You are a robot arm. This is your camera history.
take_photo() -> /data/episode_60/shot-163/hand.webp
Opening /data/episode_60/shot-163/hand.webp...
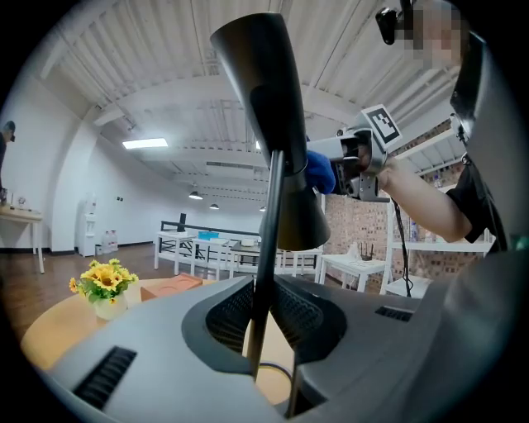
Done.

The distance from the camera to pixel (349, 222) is 238 centimeters.
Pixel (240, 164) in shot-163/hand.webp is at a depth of 334 centimeters.
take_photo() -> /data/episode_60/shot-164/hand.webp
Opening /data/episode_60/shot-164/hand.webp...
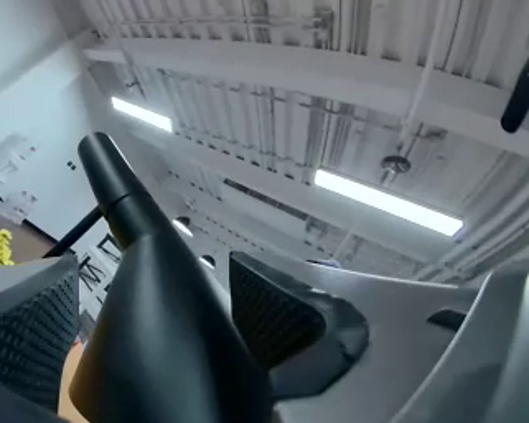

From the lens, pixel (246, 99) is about 252 centimeters away.
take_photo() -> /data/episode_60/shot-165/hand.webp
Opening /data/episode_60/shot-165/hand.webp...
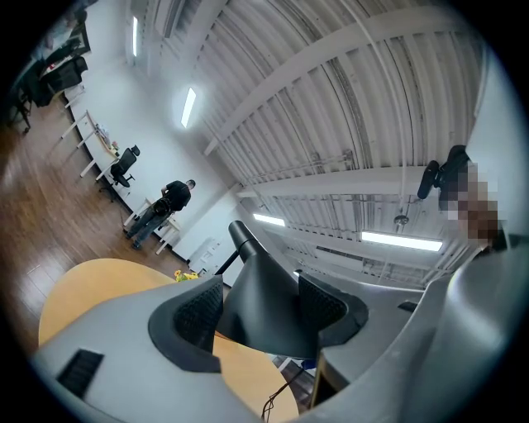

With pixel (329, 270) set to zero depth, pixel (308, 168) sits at -165 centimeters.
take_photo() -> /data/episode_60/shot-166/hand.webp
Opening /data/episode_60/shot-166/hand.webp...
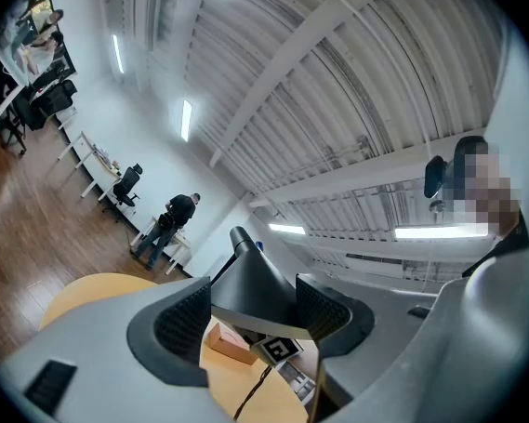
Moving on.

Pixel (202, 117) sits 268 centimeters from the camera.
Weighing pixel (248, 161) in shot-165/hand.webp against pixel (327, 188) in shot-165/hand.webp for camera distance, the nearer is pixel (327, 188) in shot-165/hand.webp.
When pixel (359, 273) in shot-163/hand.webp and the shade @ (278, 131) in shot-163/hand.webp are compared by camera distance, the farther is pixel (359, 273) in shot-163/hand.webp.
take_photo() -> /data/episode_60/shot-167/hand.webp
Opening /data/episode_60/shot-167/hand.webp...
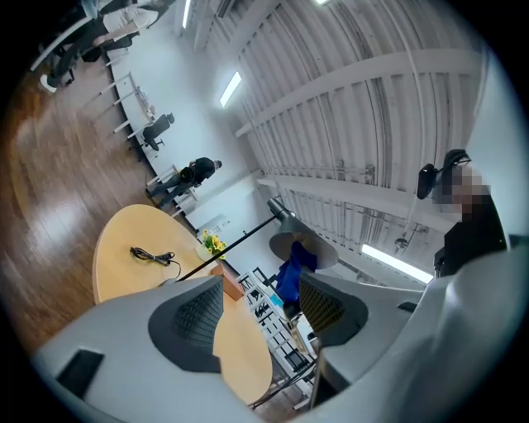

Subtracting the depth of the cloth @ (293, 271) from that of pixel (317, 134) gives 160 centimeters.
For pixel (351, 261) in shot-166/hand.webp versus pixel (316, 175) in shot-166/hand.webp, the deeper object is pixel (351, 261) in shot-166/hand.webp.
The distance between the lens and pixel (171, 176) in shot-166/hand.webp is 318 centimeters.
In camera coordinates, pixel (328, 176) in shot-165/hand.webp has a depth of 183 centimeters.
